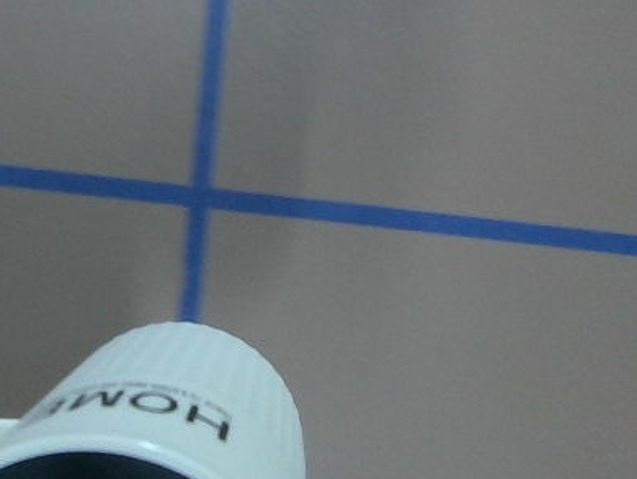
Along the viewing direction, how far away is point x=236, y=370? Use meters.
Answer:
~0.180 m.
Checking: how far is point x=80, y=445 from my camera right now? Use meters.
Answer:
~0.134 m.
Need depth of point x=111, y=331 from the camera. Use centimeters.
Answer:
~35.2 cm.
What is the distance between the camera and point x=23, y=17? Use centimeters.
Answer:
~34.6 cm.
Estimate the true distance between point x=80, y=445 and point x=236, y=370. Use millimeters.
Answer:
~52 mm.
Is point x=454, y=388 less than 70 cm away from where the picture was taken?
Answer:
Yes.
